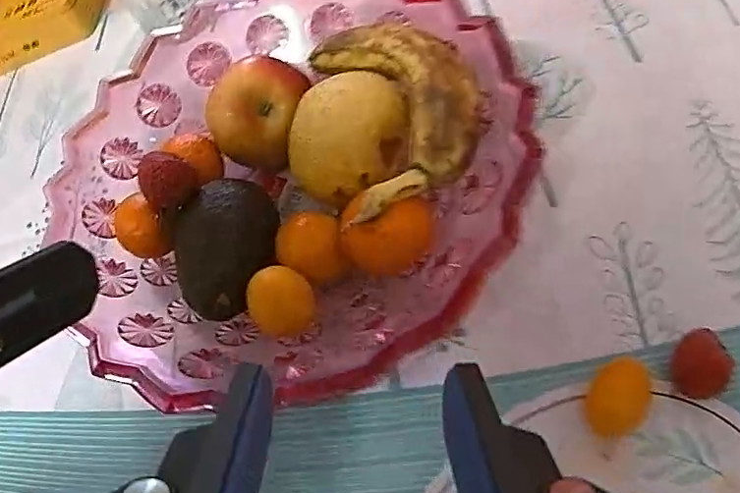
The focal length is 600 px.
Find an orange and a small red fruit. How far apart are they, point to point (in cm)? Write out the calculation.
Orange: pixel (383, 245), depth ≈ 27.6 cm
Small red fruit: pixel (165, 179), depth ≈ 29.9 cm
Offset across the image ≈ 11.6 cm
Depth offset = 29.9 − 27.6 = 2.3 cm
Straight-line distance = √(offset across the image² + depth offset²) = √(11.6² + 2.3²) = 11.8 cm
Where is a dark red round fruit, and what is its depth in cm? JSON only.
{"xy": [700, 360], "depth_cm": 23.4}
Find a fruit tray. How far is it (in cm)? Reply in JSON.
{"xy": [143, 334], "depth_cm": 28.9}
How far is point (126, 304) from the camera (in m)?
0.304
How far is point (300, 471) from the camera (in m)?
0.283
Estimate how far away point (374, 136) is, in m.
0.298
